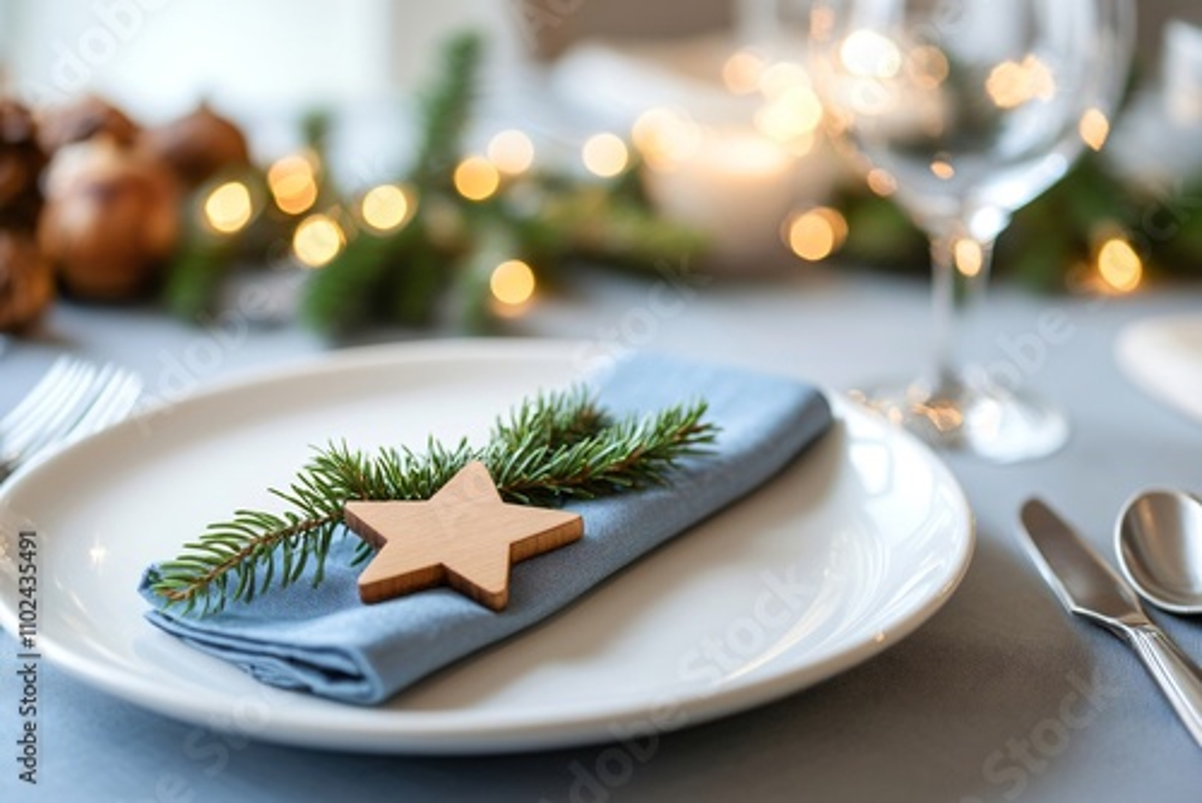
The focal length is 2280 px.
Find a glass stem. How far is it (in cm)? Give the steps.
Pixel: (955, 306)
Opposite edges: (945, 397), (965, 236)
Size in pixels = √((965 - 945)² + (397 - 236)²) = 162 px
Real size ≈ 5.9 cm
Depth = focal length · real size / size in pixels = 2280 · 5.9 / 162 = 83.0 cm
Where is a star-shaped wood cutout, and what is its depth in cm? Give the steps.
Pixel: (455, 539)
Opposite edges: (364, 539), (582, 525)
Size in pixels = √((582 - 364)² + (539 - 525)²) = 218 px
Real size ≈ 5.9 cm
Depth = focal length · real size / size in pixels = 2280 · 5.9 / 218 = 61.7 cm
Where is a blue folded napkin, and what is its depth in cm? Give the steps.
Pixel: (537, 585)
Opposite edges: (248, 671), (820, 397)
Size in pixels = √((820 - 248)² + (671 - 397)²) = 634 px
Real size ≈ 17.0 cm
Depth = focal length · real size / size in pixels = 2280 · 17.0 / 634 = 61.1 cm
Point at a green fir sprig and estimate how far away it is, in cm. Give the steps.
Pixel: (344, 474)
Opposite edges: (152, 575), (705, 407)
Size in pixels = √((705 - 152)² + (575 - 407)²) = 578 px
Real size ≈ 16.5 cm
Depth = focal length · real size / size in pixels = 2280 · 16.5 / 578 = 65.1 cm
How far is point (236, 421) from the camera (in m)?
0.742
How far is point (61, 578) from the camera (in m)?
0.626
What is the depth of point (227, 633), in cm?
58.5
